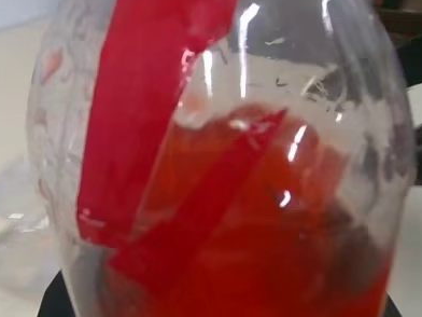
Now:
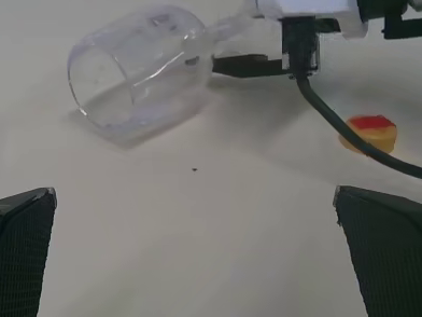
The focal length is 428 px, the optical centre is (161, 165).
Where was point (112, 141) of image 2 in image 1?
[18, 295]
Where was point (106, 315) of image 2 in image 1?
out of view
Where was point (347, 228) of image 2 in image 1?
on the gripper
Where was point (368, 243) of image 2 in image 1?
on the gripper
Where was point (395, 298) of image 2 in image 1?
on the gripper
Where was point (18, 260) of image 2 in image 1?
on the gripper
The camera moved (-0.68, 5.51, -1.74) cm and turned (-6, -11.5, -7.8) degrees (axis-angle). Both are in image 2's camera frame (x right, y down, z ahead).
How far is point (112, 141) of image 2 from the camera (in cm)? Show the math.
Match in image 1: (18, 295)
Lens distortion: small
Without the rotation = (18, 295) rotated by (6, 11.5, 7.8) degrees = (99, 229)
Shift in y = 229 - 141 = 88 px
Pixels from centre = 229 - 165 = 64 px
Depth = (focal length · move down - pixels from centre · move ahead) / shift = (428 · 5.51 - 64 · (-1.74)) / 88 = (2358.28 - (-111.36)) / 88 = 2469.64 / 88 = 28.1 cm
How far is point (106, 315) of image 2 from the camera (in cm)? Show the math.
Match in image 1: out of view, so can't triangulate
Depth ≈ 17.8 cm
